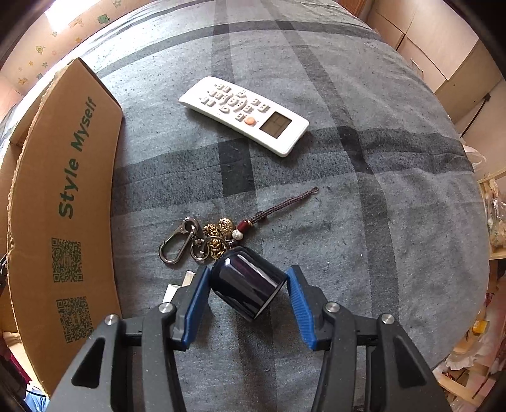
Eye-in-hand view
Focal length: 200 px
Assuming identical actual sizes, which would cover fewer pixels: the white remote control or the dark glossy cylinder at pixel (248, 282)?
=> the white remote control
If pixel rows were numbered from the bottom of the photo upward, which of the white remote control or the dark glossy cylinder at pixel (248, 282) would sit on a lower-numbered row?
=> the dark glossy cylinder
